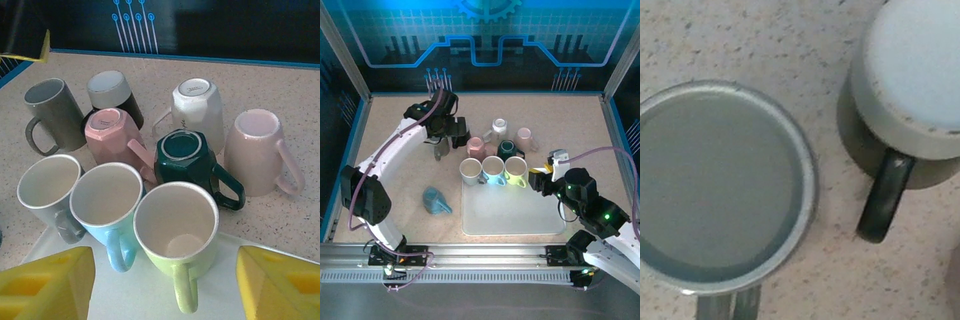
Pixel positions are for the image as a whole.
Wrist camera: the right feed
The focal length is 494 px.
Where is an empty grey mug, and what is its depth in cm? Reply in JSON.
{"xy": [710, 184], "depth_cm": 17.4}
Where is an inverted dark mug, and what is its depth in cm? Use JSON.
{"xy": [937, 82], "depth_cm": 19.2}
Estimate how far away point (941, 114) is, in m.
0.192
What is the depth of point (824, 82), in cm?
29.3
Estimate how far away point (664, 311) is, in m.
0.275
